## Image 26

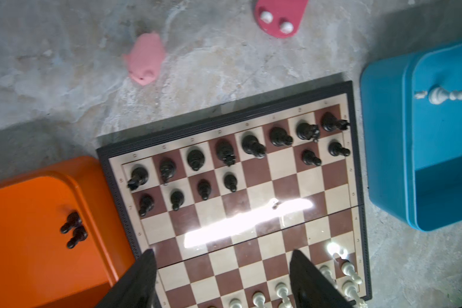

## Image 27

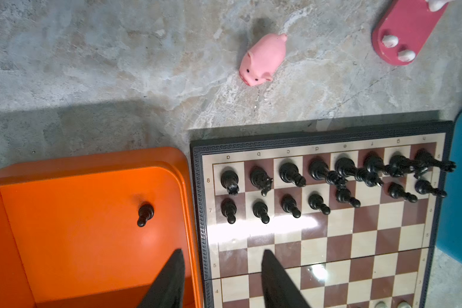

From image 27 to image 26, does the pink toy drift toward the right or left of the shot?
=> left
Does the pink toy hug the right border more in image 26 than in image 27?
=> no
